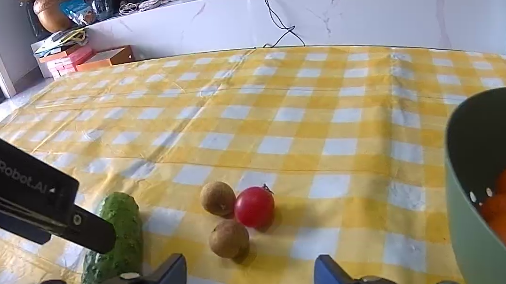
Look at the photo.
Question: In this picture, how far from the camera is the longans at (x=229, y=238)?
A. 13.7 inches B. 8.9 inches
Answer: B.

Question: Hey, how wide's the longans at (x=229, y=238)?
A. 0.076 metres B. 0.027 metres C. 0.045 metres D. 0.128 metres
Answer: B.

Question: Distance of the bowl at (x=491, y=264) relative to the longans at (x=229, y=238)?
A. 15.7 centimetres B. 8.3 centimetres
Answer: A.

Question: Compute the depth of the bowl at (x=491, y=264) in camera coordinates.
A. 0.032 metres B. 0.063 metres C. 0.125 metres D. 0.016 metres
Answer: C.

